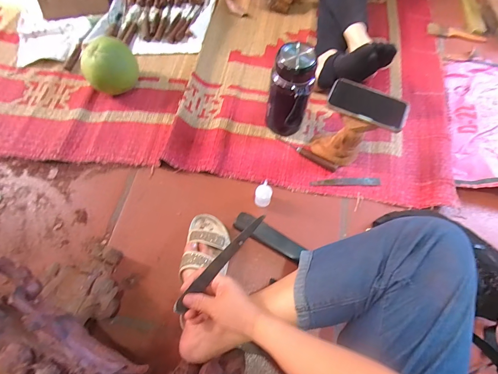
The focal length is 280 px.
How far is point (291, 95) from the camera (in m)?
0.601
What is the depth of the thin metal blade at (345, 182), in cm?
67.2
